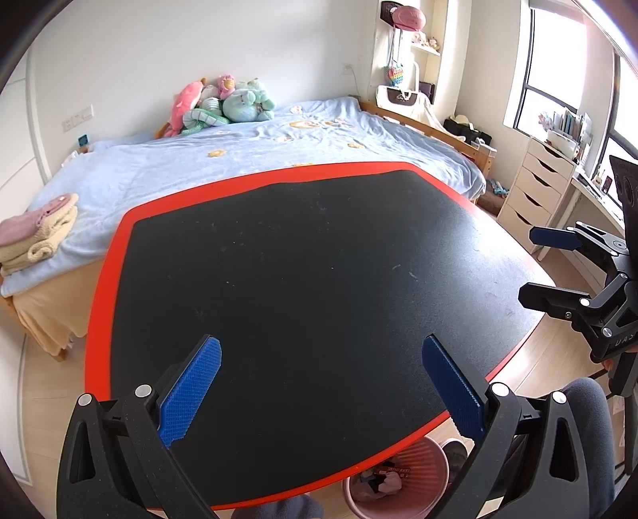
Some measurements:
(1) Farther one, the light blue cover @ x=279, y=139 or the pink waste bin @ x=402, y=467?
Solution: light blue cover
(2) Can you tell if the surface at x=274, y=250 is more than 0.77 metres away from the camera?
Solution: no
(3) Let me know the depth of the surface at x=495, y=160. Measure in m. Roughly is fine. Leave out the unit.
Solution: 1.60
